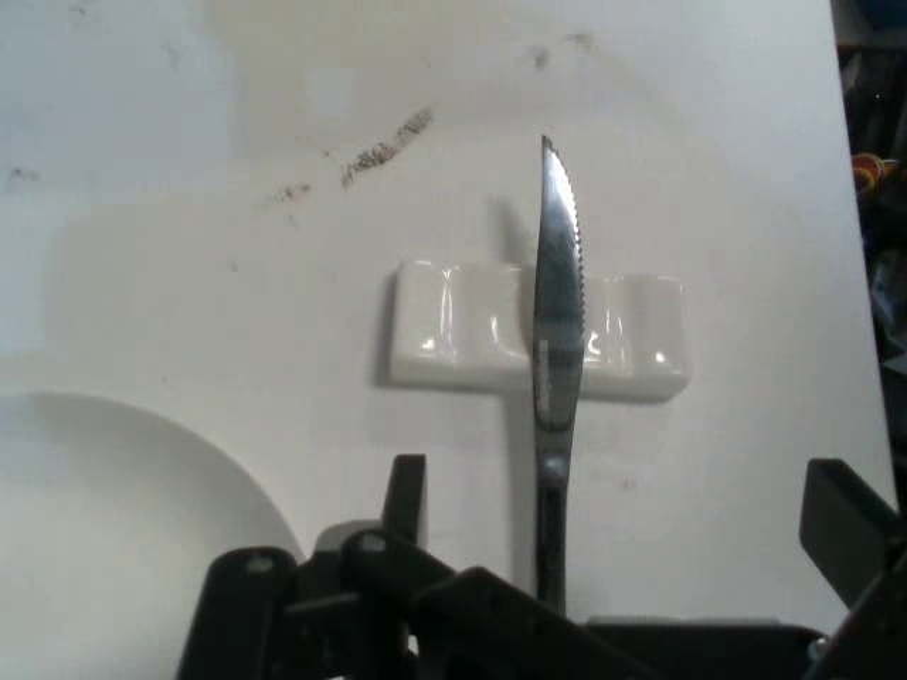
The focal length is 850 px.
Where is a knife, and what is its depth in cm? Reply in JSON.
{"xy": [559, 265], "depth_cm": 28.9}
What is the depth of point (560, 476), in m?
0.291
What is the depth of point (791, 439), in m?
0.316
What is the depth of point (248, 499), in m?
0.266
